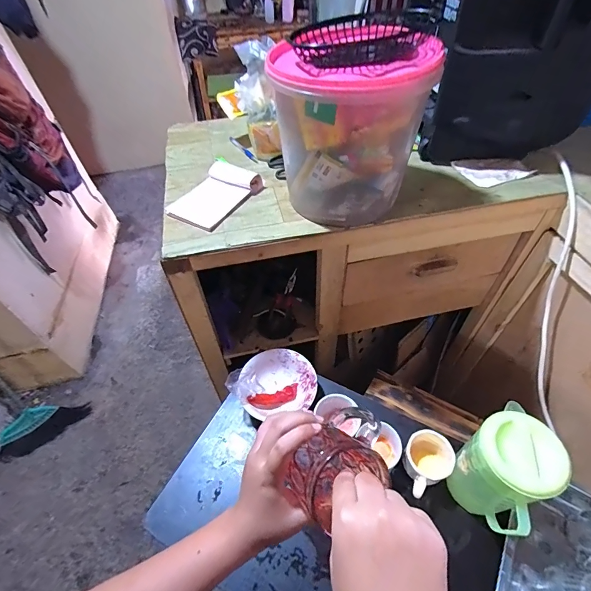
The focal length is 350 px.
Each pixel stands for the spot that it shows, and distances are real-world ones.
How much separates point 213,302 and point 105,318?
1151mm

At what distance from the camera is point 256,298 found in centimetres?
87.0

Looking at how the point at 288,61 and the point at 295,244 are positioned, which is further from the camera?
the point at 295,244

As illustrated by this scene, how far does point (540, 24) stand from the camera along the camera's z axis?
55.1 centimetres

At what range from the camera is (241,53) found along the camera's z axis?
77.9 cm

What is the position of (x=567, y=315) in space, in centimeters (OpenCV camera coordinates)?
(57.9, 4.2, 74.5)

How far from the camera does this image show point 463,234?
2.329 feet

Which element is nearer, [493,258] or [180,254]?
[180,254]

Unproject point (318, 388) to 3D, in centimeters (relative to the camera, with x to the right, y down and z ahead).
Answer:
(4.5, 18.4, 68.9)

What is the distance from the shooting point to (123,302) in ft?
5.774

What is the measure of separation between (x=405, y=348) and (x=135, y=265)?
5.359 feet

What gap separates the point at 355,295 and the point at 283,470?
19.67 inches

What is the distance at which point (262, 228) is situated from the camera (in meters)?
0.637

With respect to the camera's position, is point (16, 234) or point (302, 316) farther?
point (16, 234)

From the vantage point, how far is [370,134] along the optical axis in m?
0.504

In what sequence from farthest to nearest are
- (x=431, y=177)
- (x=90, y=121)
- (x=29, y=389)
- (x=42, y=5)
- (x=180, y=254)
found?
(x=90, y=121) → (x=42, y=5) → (x=29, y=389) → (x=431, y=177) → (x=180, y=254)

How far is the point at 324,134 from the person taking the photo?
1.683ft

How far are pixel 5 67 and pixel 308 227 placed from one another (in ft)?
4.306

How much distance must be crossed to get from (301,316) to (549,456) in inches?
22.63

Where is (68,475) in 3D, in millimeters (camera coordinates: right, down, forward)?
(-830, 657, 1280)

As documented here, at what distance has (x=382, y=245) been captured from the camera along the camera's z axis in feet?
2.230

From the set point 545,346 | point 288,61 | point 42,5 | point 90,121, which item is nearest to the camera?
point 288,61

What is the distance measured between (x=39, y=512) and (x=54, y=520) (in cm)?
6.8
